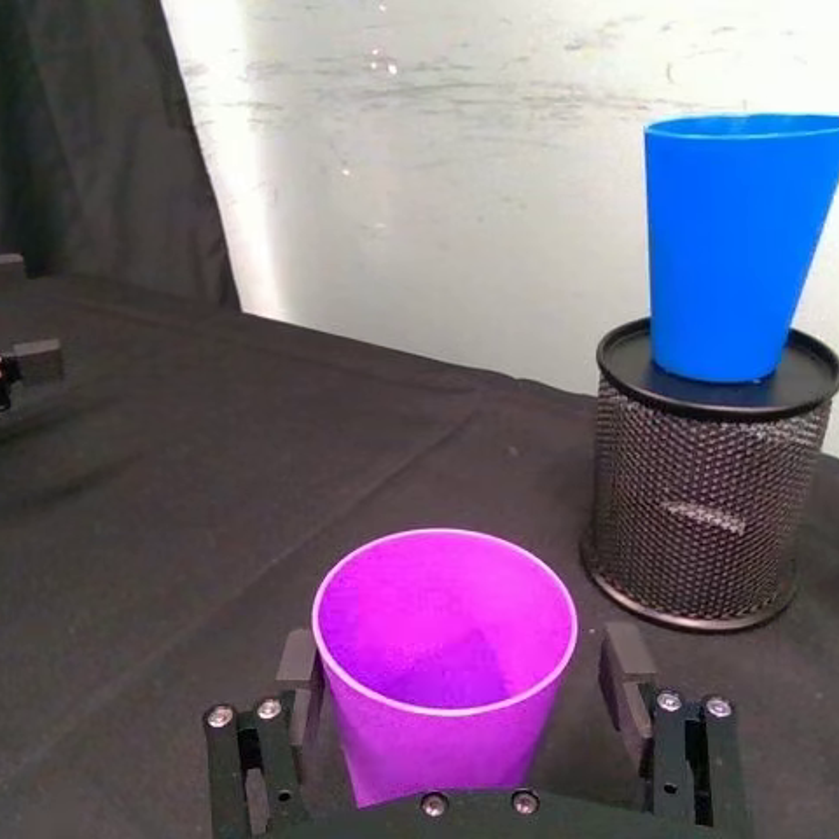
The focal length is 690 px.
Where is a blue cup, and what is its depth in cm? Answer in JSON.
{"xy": [741, 187], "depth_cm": 20.4}
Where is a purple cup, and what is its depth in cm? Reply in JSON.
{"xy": [443, 628], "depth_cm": 16.7}
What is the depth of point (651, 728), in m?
0.133
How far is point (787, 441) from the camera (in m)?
0.226
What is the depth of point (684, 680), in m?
0.246
